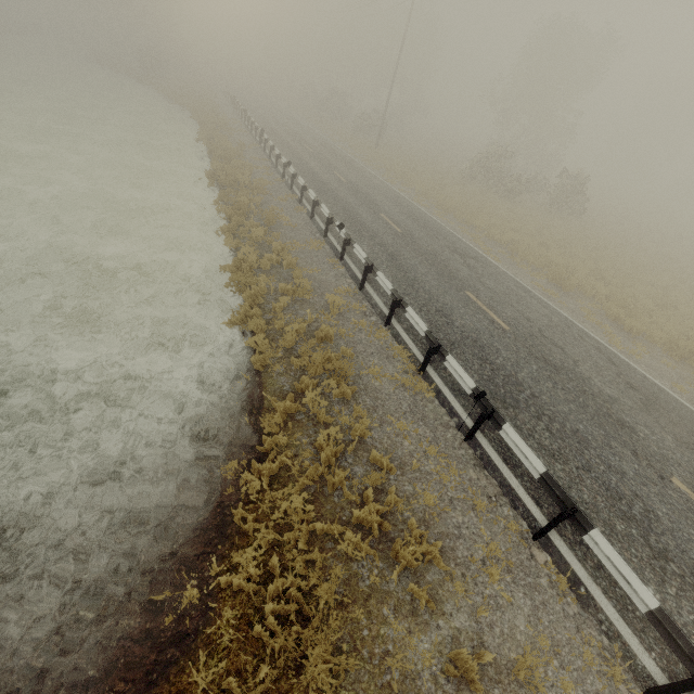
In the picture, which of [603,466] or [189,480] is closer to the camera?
[189,480]

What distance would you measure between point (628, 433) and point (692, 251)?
26433 mm

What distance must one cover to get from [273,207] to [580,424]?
14253 millimetres

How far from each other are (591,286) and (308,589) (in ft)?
57.3

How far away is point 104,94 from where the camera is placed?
102 ft

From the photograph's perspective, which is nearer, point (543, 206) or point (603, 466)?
point (603, 466)

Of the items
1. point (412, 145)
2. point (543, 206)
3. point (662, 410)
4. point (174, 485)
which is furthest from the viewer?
point (412, 145)

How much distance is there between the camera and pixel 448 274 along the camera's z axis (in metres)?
13.2

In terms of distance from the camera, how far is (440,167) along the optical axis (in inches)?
1264

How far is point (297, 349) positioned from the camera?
27.9ft

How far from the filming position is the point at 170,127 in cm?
2642

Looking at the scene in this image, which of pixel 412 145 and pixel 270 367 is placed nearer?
pixel 270 367

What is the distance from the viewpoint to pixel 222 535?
5.19 meters

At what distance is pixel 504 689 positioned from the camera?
4.30 m

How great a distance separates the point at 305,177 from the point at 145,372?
16.5 metres

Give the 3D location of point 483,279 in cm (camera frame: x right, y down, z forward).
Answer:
(533, -265, 1359)

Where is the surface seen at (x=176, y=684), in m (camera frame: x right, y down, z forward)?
(-1.92, 3.80, 3.91)

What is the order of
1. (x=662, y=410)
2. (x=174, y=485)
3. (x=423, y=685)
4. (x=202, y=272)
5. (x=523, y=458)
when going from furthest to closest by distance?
(x=202, y=272), (x=662, y=410), (x=523, y=458), (x=174, y=485), (x=423, y=685)
